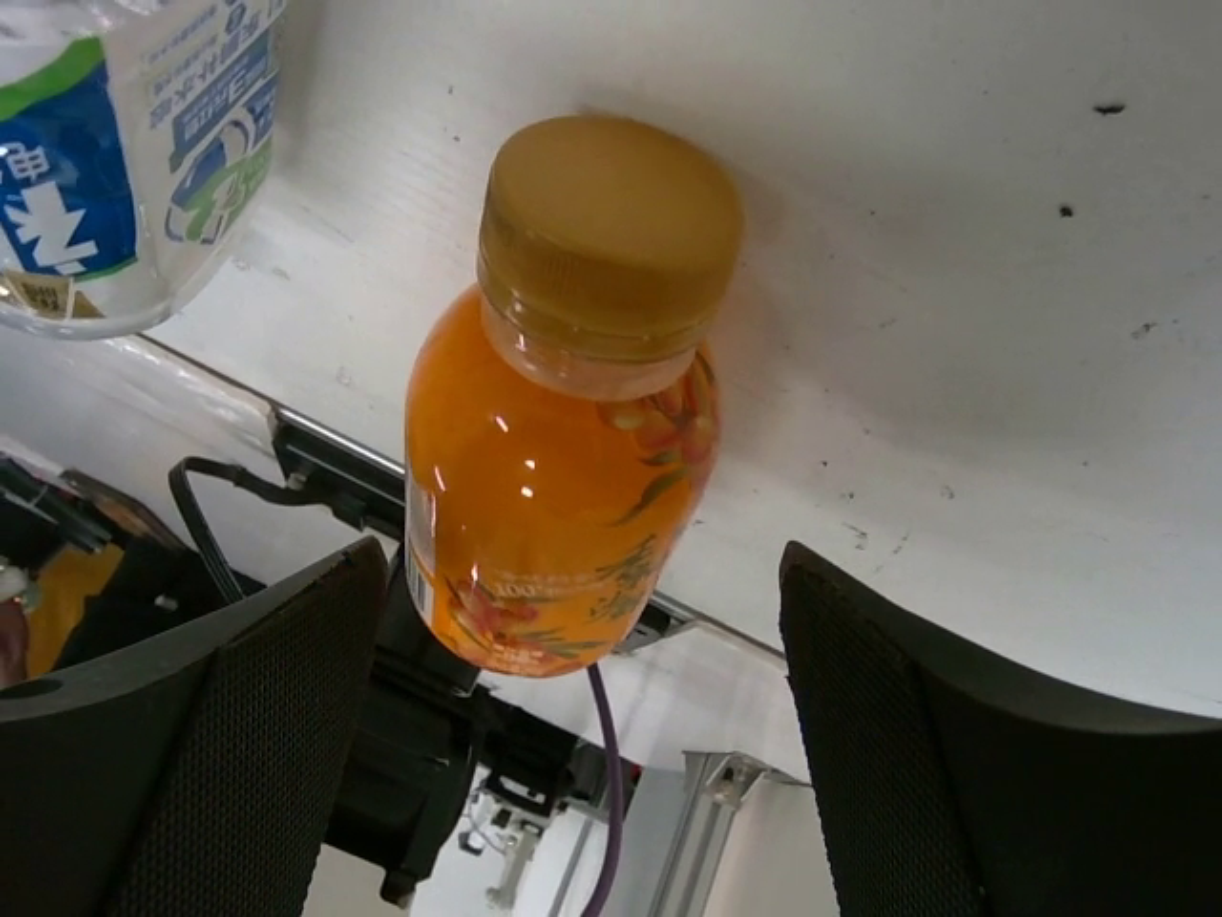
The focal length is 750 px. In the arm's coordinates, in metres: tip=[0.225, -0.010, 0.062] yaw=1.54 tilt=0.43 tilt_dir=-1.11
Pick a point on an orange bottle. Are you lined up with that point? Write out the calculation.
Orange bottle: at (564, 480)
Going straight down, the gripper lands at: (673, 349)
Offset right in the image ~ -0.003 m
Offset up in the image ~ 0.028 m (measured parallel to the ground, though from here the point appears below the landing spot)
Image right, in the arm's axes = (cos(yaw), sin(yaw)) = (cos(1.54), sin(1.54)) = (0.031, 1.000)
Image up, in the arm's axes = (-sin(yaw), cos(yaw)) = (-1.000, 0.031)
Move = offset right * image right + offset up * image up = -0.003 * (0.031, 1.000) + 0.028 * (-1.000, 0.031) = (-0.028, -0.002) m
New position = tip + move = (0.225, -0.010) + (-0.028, -0.002) = (0.197, -0.012) m
Distance to move = sqrt((-0.028)**2 + (-0.002)**2) = 0.028 m
Lined up (within 0.02 m)? 0.028 >= 0.02, so no
